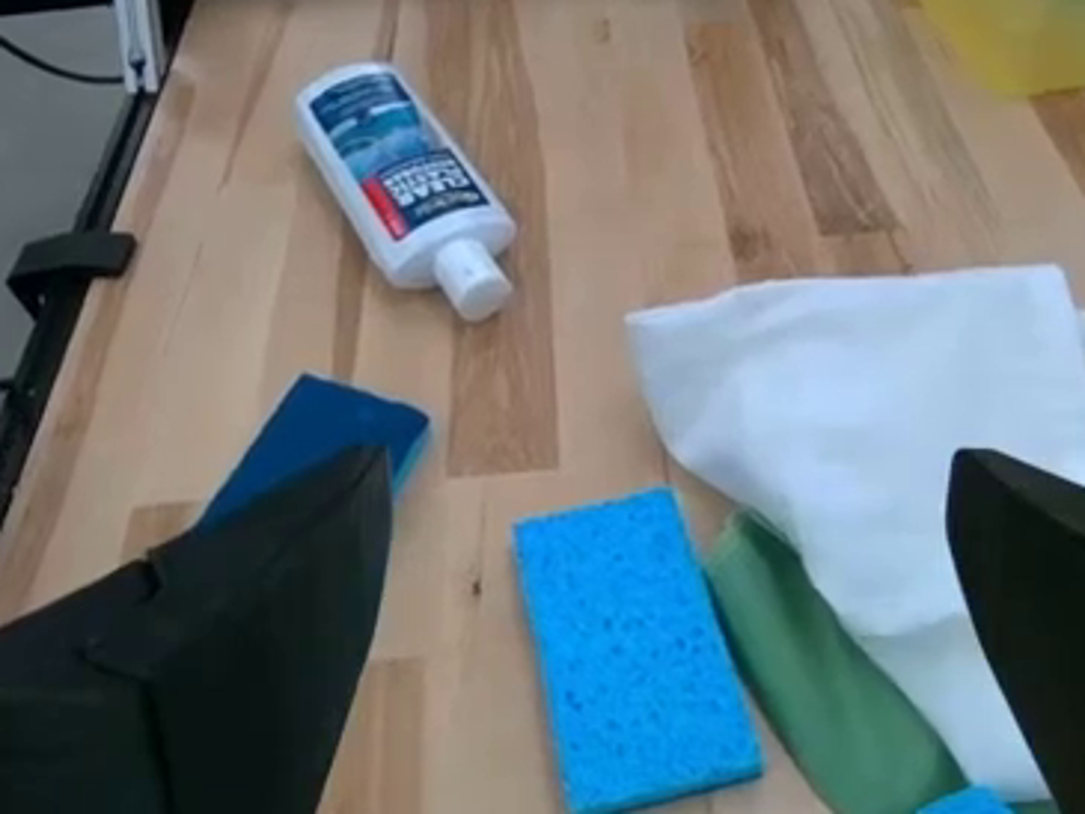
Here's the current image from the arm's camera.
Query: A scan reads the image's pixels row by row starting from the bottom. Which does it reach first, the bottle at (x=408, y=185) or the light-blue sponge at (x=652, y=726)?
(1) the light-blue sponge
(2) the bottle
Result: (1)
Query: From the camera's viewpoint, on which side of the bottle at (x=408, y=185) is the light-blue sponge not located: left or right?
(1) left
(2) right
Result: (1)
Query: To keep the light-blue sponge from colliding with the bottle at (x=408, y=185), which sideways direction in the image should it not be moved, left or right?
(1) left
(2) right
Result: (1)
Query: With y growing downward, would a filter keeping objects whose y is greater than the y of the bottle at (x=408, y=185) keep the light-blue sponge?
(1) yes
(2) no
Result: (1)
